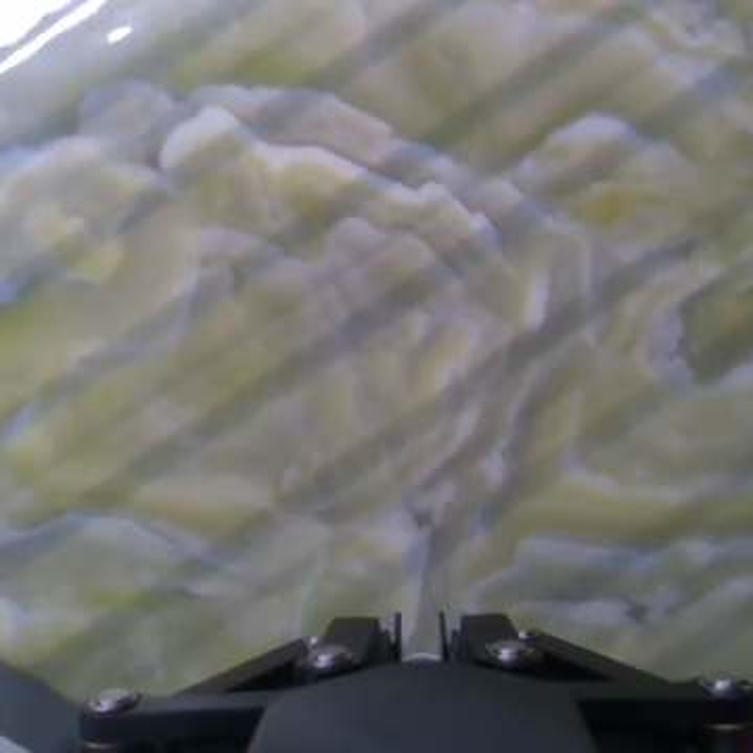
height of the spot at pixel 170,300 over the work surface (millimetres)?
0mm
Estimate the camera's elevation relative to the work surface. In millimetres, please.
330mm
